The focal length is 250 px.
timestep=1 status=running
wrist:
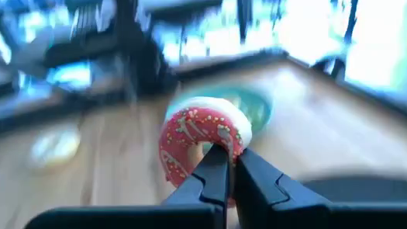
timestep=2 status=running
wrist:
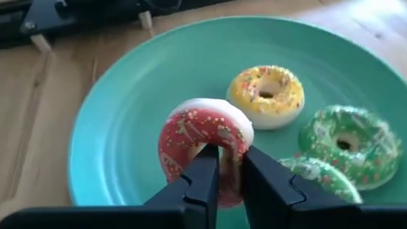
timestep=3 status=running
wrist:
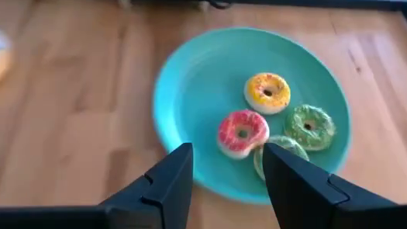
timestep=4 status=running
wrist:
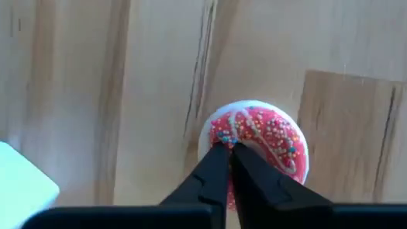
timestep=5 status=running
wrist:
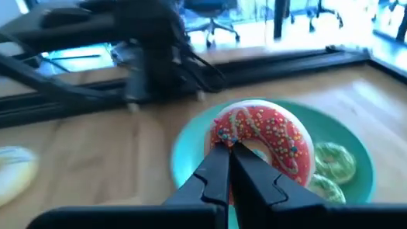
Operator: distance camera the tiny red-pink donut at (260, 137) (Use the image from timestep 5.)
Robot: Around 10.5 cm
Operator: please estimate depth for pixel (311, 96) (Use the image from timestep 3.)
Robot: Around 27.0 cm
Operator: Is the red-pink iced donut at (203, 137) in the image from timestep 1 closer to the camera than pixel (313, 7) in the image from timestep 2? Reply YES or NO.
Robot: YES
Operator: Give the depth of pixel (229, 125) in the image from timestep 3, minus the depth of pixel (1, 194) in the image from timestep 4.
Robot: 9.6 cm
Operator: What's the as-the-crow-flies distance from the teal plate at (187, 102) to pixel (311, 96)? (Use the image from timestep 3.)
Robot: Around 13.3 cm
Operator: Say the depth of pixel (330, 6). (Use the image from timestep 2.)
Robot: Around 25.4 cm
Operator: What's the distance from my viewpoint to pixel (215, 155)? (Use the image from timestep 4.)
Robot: Around 9.1 cm
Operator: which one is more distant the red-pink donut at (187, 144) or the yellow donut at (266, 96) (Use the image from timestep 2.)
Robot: The yellow donut
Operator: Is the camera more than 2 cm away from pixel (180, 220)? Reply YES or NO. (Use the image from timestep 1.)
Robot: YES
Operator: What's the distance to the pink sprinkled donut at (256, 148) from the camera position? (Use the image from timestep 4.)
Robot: Around 10.0 cm
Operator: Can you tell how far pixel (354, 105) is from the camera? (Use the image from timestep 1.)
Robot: Around 46.9 cm
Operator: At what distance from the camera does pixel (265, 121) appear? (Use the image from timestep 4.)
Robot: Around 9.9 cm
